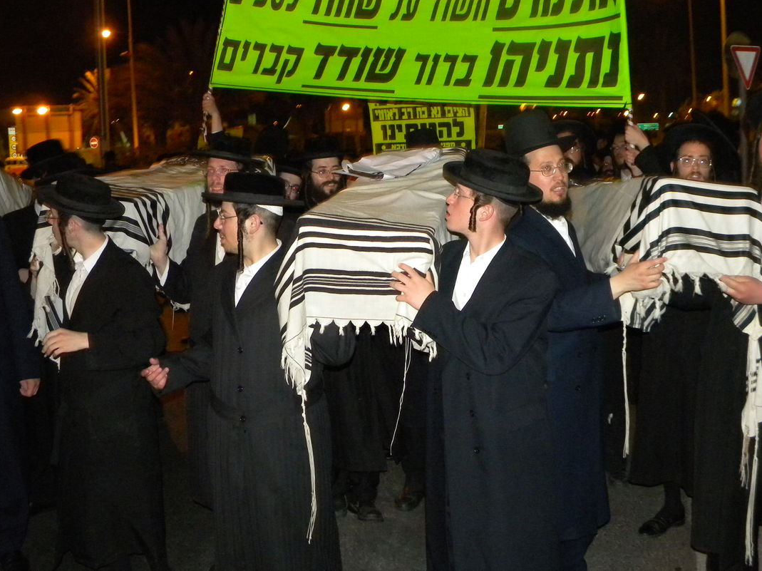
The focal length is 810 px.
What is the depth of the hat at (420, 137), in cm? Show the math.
Edge pixels: (405, 139), (438, 137)
Physical span ≈ 20.5 cm
Apparent span = √((438 - 405)² + (139 - 137)²) = 33 px
Distance from the camera = focal length · physical span / apparent span = 810 · 20.5 / 33 = 503.2 cm
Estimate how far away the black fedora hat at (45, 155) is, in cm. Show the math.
Edge pixels: (20, 177), (59, 140)
Physical span ≈ 29.4 cm
Apparent span = √((59 - 20)² + (177 - 140)²) = 54 px
Distance from the camera = focal length · physical span / apparent span = 810 · 29.4 / 54 = 441.0 cm
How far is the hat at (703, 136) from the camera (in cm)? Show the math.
Edge pixels: (660, 147), (740, 162)
Physical span ≈ 34.5 cm
Apparent span = √((740 - 660)² + (162 - 147)²) = 81 px
Distance from the camera = focal length · physical span / apparent span = 810 · 34.5 / 81 = 345.0 cm
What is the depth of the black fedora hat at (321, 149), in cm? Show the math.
Edge pixels: (302, 154), (343, 150)
Physical span ≈ 20.5 cm
Apparent span = √((343 - 302)² + (154 - 150)²) = 41 px
Distance from the camera = focal length · physical span / apparent span = 810 · 20.5 / 41 = 405.0 cm
